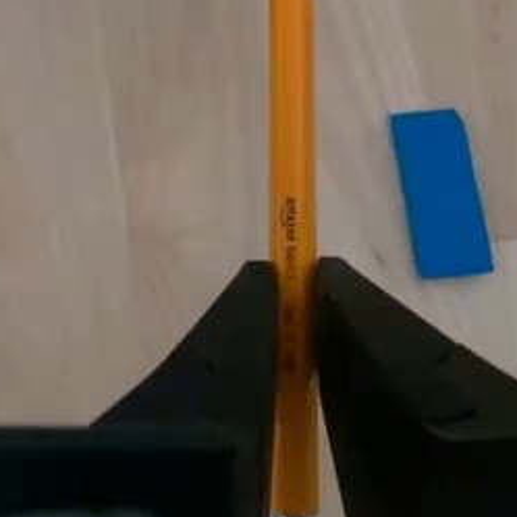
- If the wrist camera were aimed at the orange pencil at x=293, y=239, which way should it pan to aim at the blue eraser at x=437, y=169, left or right? Answer in JSON.
- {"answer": "right"}
- If the box drawn around the orange pencil at x=293, y=239 is expanded until it covers the blue eraser at x=437, y=169 too, which vertical edge of the box stays where it was, the left or right one? Answer in JSON.
- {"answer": "left"}
- Moving straight at a fixed speed, which of the orange pencil at x=293, y=239 or the blue eraser at x=437, y=169 would take the camera fewer seconds to touch? Answer in JSON.
- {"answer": "the orange pencil"}
